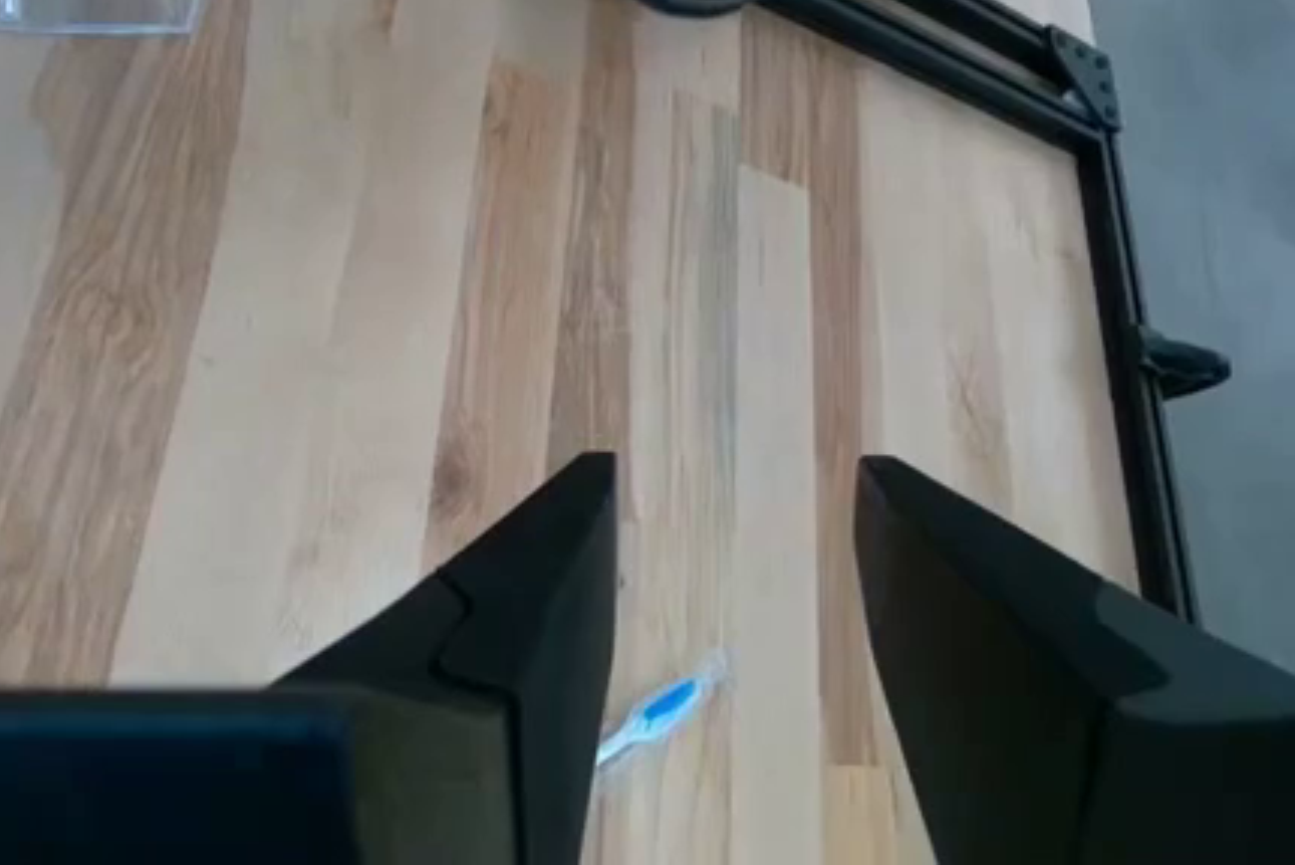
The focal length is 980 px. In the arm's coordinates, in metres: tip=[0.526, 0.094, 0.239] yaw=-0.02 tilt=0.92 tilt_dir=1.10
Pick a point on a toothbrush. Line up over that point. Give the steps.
Toothbrush: pixel (655, 718)
Spot straight below the gripper: (281, 675)
Error right in the picture ≈ 0.135 m
Error up in the picture ≈ -0.008 m
Picture right, in the arm's axes = (cos(yaw), sin(yaw)) = (cos(-0.02), sin(-0.02)) = (1.000, -0.020)
Picture up, in the arm's axes = (-sin(yaw), cos(yaw)) = (0.020, 1.000)
Move = error right × picture right + error up × picture up = 0.135 × (1.000, -0.020) + (-0.008) × (0.020, 1.000) = (0.135, -0.011) m
Target = tip + move = (0.526, 0.094) + (0.135, -0.011) = (0.661, 0.083) m
Distance to move = √(0.135² + (-0.011)²) = 0.135 m
Already lined up (within 0.02 m)? 0.135 ≥ 0.02, so no
